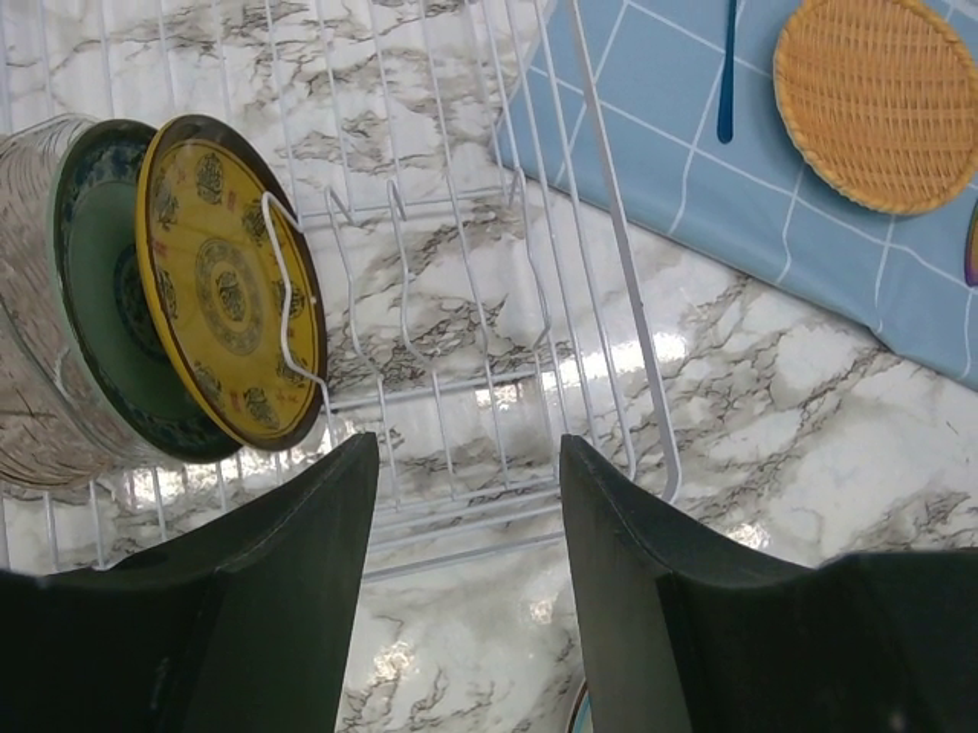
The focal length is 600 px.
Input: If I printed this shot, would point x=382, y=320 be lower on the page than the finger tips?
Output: No
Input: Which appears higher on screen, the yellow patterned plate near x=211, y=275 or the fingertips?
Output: The yellow patterned plate near x=211, y=275
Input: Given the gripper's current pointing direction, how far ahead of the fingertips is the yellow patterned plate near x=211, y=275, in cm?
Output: Approximately 12.0 centimetres
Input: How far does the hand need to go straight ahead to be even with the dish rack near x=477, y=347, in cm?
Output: Approximately 16.8 centimetres
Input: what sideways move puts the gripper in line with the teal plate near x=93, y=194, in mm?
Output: Left: 152 millimetres
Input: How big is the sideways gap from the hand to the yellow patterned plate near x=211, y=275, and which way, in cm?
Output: Left: 11.8 centimetres
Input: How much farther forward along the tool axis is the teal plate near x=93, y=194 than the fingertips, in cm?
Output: Approximately 12.5 centimetres
